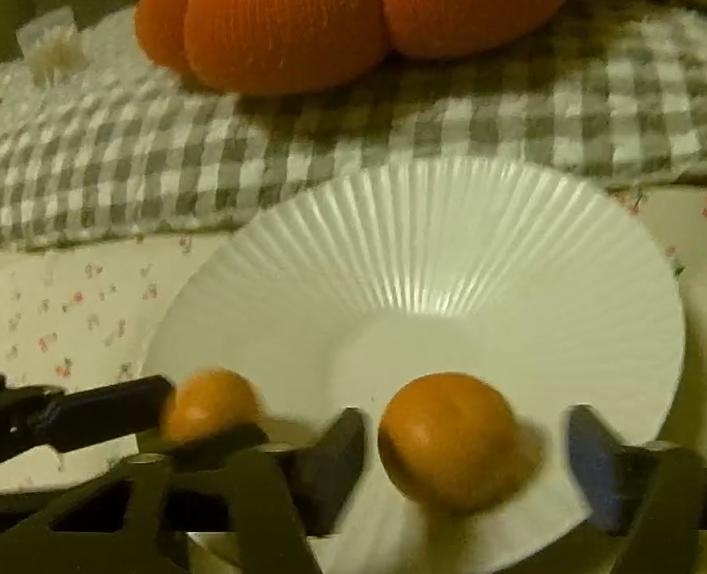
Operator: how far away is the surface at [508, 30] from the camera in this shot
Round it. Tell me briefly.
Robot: The estimated depth of the surface at [508, 30] from the camera is 30 cm.
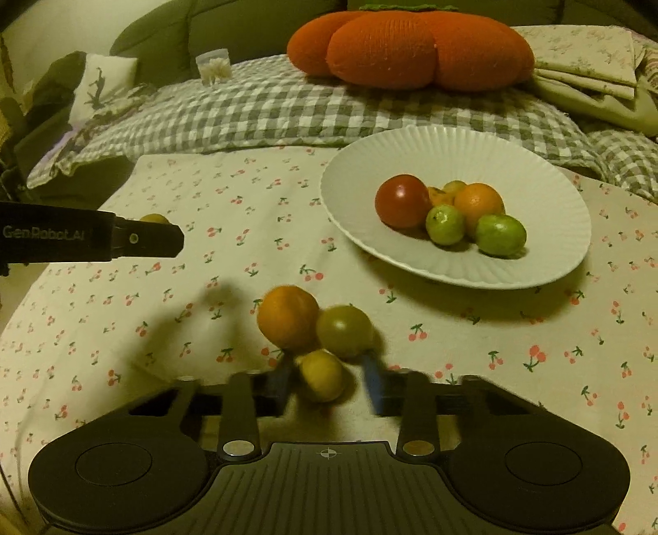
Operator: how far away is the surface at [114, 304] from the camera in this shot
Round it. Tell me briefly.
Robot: The estimated depth of the surface at [114, 304] from the camera is 23 cm.
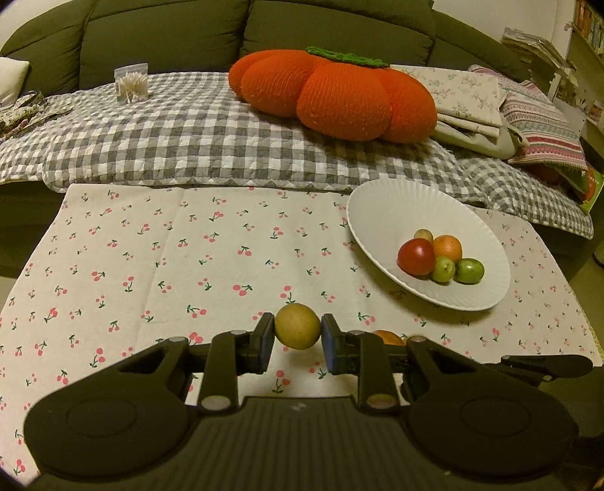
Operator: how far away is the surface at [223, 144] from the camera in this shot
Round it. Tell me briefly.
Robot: The estimated depth of the surface at [223, 144] from the camera is 34 cm.
